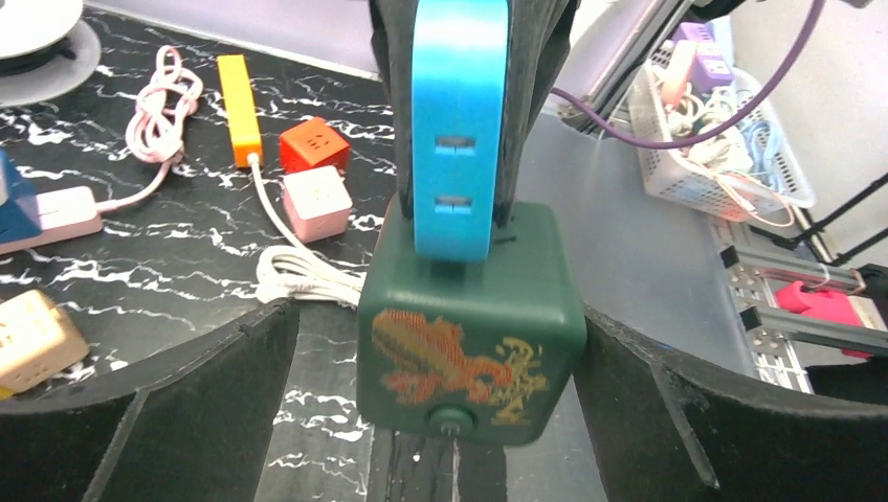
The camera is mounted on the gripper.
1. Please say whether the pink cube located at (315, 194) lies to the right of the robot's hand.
no
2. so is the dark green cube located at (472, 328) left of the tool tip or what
no
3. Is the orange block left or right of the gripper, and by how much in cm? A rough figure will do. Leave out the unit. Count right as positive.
-14
